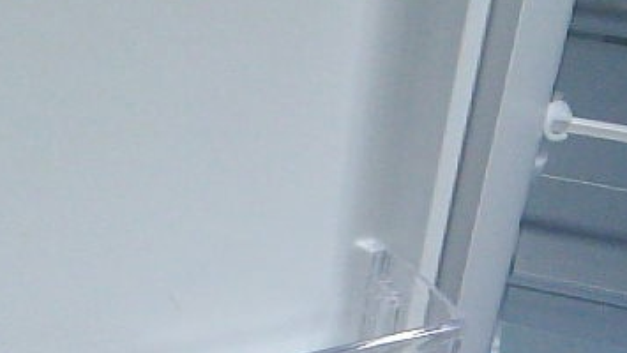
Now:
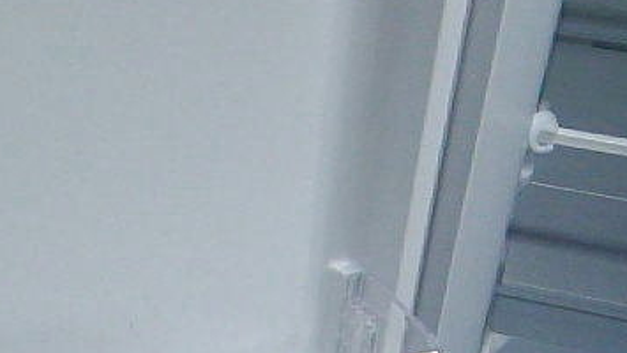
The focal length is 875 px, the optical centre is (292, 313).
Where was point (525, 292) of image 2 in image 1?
[537, 282]
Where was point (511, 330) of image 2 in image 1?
[522, 320]
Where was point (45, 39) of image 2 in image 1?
[100, 25]
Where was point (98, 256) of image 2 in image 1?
[142, 230]
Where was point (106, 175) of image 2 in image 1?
[152, 153]
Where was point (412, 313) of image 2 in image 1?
[435, 286]
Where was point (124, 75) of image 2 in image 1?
[170, 59]
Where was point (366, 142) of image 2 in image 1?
[392, 125]
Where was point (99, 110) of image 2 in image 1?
[147, 92]
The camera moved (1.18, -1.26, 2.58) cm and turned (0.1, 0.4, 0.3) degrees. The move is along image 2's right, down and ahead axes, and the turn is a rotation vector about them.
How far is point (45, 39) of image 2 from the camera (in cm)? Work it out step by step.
In image 1: (100, 25)
Lens distortion: small
With the camera's turn undone = (100, 25) rotated by (-0.1, -0.4, -0.3) degrees = (92, 27)
Parallax in x = 92 - 45 = 47 px
Pixels from centre = 92 - 292 = -200 px
Depth = (focal length * move right - pixels from centre * move ahead) / parallax = (875 * 1.18 - (-200) * 2.58) / 47 = (1032.5 - (-516)) / 47 = 1548.5 / 47 = 32.9 cm
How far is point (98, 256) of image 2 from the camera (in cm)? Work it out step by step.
In image 1: (142, 230)
Lens distortion: small
With the camera's turn undone = (142, 230) rotated by (-0.1, -0.4, -0.3) degrees = (135, 232)
Parallax in x = 135 - 98 = 37 px
Pixels from centre = 135 - 292 = -157 px
Depth = (focal length * move right - pixels from centre * move ahead) / parallax = (875 * 1.18 - (-157) * 2.58) / 37 = (1032.5 - (-405.06)) / 37 = 1437.56 / 37 = 38.9 cm
